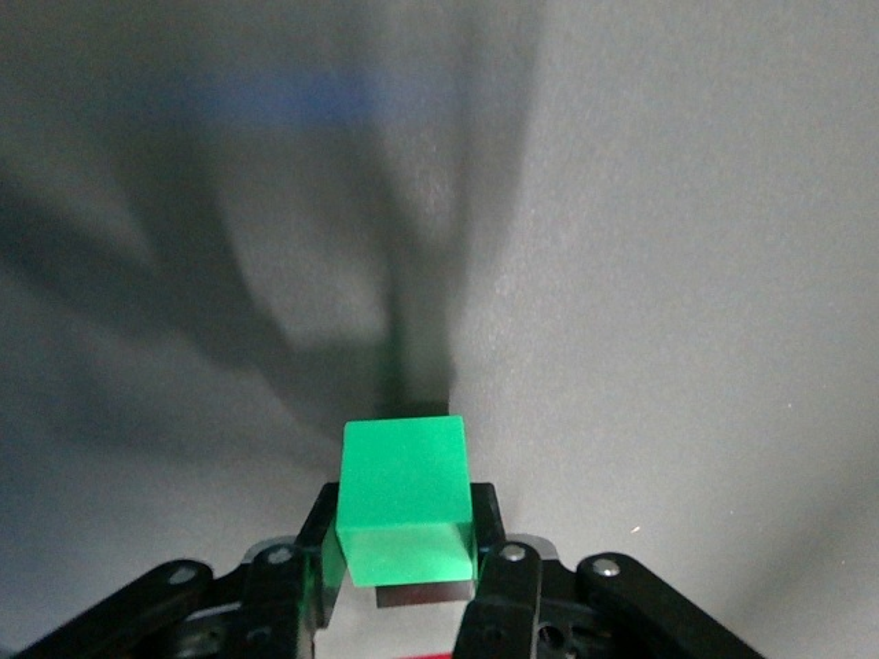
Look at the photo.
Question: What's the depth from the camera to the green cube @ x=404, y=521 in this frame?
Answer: 13 centimeters

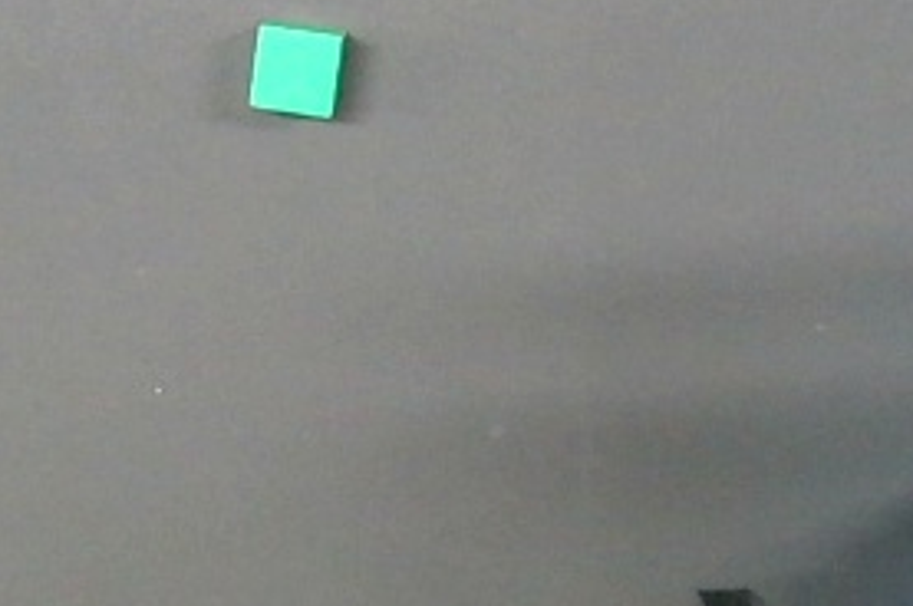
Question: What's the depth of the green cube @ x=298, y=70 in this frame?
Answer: 56 centimeters

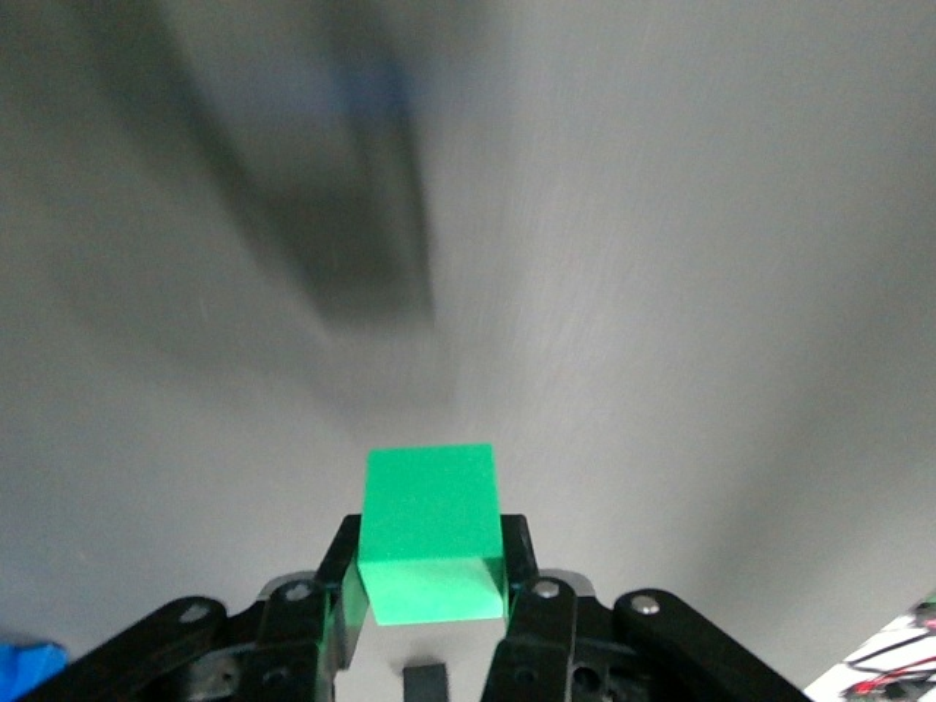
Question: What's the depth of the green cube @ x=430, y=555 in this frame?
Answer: 13 centimeters

